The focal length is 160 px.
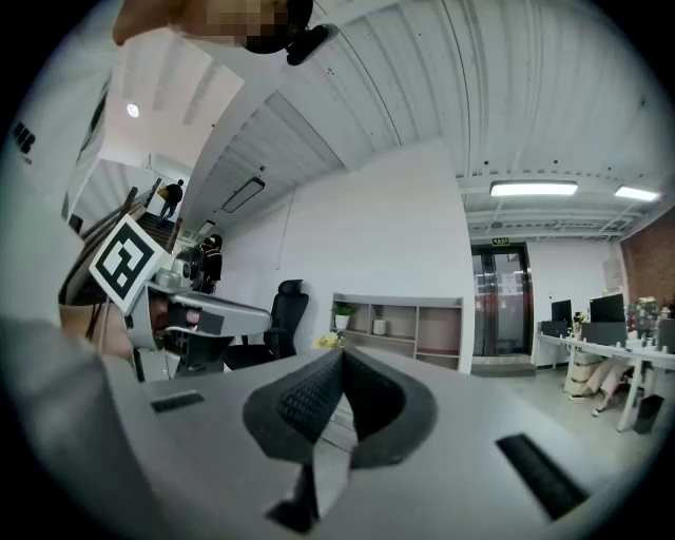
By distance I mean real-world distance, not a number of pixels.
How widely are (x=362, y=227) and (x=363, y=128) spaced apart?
105.5 cm

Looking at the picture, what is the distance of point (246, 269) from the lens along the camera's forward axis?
241.5 centimetres

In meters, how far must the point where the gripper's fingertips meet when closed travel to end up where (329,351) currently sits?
0.011

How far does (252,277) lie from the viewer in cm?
221.7

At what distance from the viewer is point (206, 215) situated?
118.87 inches

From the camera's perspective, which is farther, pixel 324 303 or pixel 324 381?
pixel 324 303

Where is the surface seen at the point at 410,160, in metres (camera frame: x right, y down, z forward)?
(0.650, -1.019, 1.267)

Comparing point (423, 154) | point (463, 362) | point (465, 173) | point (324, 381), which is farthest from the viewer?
point (465, 173)

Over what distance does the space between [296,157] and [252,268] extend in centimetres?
172.3

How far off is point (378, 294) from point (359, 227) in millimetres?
624

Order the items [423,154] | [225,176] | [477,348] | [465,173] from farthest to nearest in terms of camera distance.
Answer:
[477,348] > [225,176] > [465,173] > [423,154]

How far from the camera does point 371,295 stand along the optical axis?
117.0 cm

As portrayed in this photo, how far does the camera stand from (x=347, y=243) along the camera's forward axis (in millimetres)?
1416

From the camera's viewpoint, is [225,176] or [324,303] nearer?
[324,303]

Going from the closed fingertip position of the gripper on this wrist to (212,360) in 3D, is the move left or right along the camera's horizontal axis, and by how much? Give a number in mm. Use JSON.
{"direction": "left", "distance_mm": 143}

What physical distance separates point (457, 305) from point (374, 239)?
76.9 centimetres

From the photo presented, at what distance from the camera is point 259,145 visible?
1.521 meters

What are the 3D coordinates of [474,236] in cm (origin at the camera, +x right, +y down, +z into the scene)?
(258.9, -62.3, 256.4)

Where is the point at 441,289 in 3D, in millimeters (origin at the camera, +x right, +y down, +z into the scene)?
(637, 135, 919)

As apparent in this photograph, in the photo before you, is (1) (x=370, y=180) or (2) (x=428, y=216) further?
(1) (x=370, y=180)

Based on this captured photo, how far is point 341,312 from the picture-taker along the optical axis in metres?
1.136

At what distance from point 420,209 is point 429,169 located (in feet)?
1.411

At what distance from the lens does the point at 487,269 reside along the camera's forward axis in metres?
2.649

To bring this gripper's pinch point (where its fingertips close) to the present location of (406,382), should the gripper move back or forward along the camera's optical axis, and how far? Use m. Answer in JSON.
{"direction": "back", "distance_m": 0.054}

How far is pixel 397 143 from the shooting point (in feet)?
4.617

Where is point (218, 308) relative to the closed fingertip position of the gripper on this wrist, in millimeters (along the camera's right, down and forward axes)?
(-108, -16, 18)

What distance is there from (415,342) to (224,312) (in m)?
0.954
